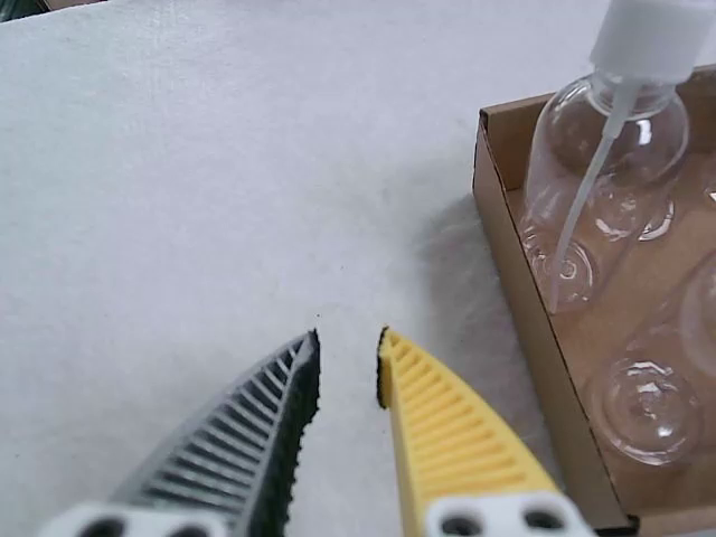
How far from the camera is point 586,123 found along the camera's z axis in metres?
0.160

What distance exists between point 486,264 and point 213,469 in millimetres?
199

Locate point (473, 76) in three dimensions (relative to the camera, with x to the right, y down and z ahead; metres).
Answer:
(0.074, -0.125, 0.327)

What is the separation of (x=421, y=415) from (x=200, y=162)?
0.251 m

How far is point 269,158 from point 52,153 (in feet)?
0.488

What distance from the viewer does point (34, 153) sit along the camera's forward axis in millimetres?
334

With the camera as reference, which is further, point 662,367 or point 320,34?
point 320,34

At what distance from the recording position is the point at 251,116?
32.9 centimetres

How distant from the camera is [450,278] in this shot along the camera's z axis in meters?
0.260

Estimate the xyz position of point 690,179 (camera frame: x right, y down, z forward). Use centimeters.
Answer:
(18.2, -5.0, 27.7)

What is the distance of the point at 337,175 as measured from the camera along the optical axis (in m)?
0.295

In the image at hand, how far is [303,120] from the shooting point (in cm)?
32.2

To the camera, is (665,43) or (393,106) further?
(393,106)

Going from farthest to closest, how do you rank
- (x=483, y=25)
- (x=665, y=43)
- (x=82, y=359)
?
1. (x=483, y=25)
2. (x=82, y=359)
3. (x=665, y=43)

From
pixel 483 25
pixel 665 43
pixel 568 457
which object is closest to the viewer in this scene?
pixel 665 43

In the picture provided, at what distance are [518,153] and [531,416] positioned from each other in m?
0.129

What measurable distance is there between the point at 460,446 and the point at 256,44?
348mm

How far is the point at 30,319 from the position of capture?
26.9 cm

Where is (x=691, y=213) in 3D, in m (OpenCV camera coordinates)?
(0.179, -0.031, 0.272)

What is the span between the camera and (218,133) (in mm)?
323

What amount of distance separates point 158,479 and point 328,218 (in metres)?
0.207

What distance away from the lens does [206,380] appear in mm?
241

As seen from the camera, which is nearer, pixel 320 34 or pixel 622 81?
pixel 622 81
